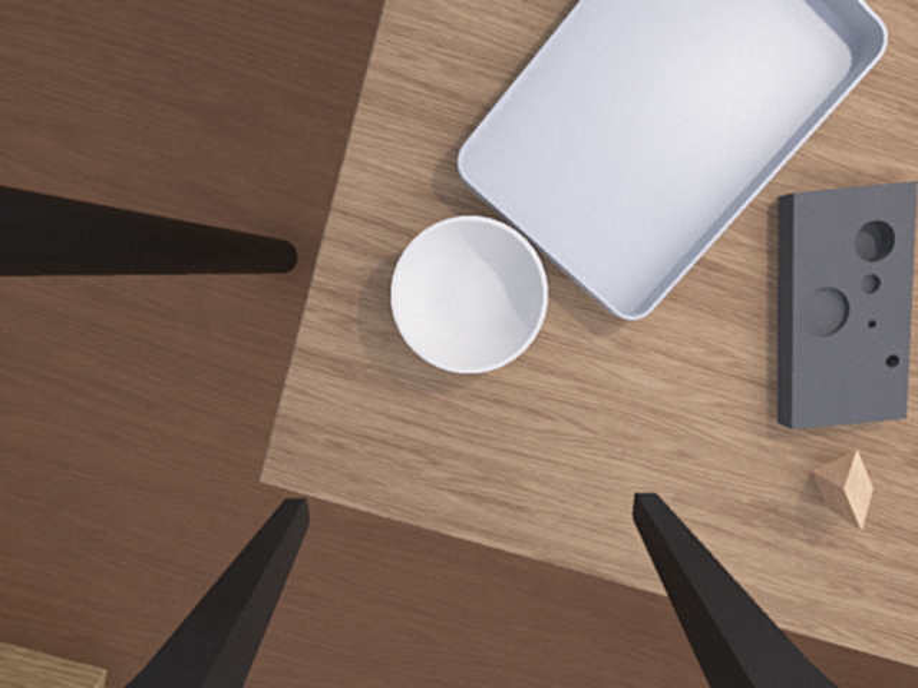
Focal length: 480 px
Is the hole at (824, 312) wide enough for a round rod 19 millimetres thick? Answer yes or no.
Yes.
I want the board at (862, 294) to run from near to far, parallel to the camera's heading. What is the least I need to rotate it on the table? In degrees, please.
2
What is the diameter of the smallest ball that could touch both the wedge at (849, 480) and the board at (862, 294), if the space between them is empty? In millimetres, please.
31
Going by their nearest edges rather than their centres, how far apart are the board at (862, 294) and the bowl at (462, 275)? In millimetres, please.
196
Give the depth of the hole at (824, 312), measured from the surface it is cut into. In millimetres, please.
5
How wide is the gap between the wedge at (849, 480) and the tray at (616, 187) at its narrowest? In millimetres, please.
213
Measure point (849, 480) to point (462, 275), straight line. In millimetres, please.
361
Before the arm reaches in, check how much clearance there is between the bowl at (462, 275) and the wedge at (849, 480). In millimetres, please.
279
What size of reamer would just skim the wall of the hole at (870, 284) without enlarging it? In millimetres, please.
16
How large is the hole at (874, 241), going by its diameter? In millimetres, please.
32
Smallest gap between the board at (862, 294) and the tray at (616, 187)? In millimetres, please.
22
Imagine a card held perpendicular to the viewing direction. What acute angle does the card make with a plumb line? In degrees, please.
81
